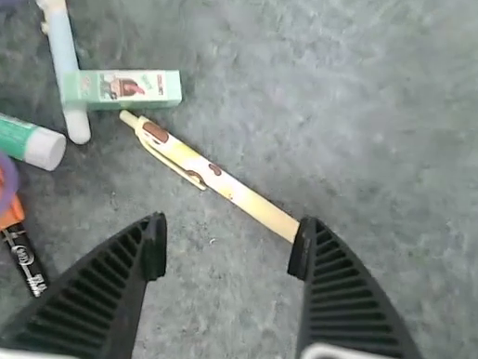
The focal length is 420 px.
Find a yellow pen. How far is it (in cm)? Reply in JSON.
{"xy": [207, 179], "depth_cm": 22.1}
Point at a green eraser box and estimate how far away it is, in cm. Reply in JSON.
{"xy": [122, 89], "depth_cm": 21.5}
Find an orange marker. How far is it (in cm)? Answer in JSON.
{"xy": [12, 224], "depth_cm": 21.2}
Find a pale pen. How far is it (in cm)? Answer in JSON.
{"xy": [59, 27], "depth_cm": 23.2}
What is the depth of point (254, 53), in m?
0.240
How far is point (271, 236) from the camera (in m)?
0.222
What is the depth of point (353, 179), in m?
0.227
